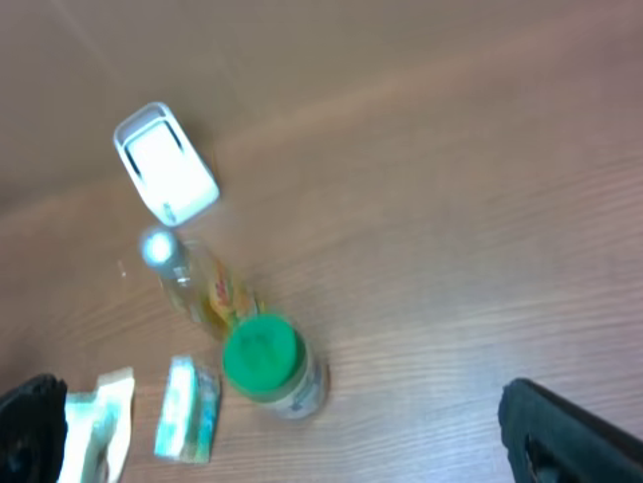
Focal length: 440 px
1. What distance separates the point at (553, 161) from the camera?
About 44.7 cm
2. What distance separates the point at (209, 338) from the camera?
About 46.5 cm
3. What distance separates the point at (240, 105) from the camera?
About 63.0 cm
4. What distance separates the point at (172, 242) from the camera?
About 32.8 cm
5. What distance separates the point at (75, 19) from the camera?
About 50.8 cm
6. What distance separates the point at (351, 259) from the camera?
About 46.1 cm
